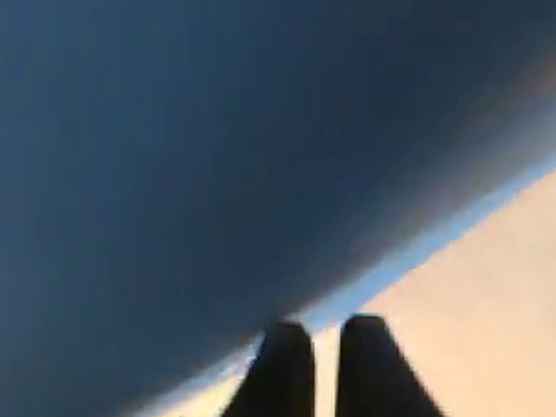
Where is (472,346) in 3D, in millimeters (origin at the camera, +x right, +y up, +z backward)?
(44, -31, -204)

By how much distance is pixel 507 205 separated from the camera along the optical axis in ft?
0.64

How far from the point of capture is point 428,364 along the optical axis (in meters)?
0.21

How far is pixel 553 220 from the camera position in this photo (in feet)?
0.61

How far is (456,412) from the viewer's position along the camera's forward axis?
20.8cm

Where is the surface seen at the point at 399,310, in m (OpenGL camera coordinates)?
(0.030, -0.025, -0.221)

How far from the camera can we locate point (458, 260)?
20.6 centimetres

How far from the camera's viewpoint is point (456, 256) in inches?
8.14

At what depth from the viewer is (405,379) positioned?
0.10 metres

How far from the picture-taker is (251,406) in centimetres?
9.5

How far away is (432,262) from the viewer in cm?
21.2
